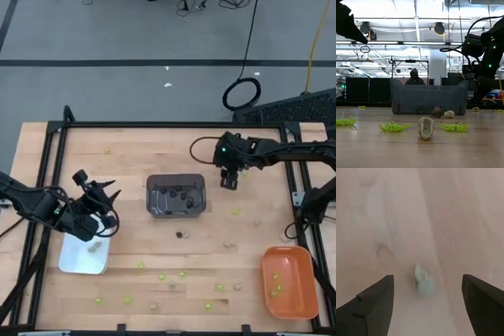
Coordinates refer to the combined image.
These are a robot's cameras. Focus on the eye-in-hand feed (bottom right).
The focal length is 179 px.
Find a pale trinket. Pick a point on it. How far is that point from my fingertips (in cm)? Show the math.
Where the fingertips would meet: at (427, 280), depth ≈ 10.9 cm
Pale trinket: at (424, 279), depth ≈ 14.6 cm
Forward = object depth - fingertip depth = 14.6 - 10.9 = 3.7 cm
Right of the fingertips ≈ 0.1 cm
Down from the fingertips ≈ 0.5 cm
Distance = √(forward² + right² + down²) = √(3.7² + 0.1² + 0.5²) = 3.7 cm
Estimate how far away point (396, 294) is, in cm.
14.1
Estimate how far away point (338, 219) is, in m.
0.132
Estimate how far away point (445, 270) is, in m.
0.150
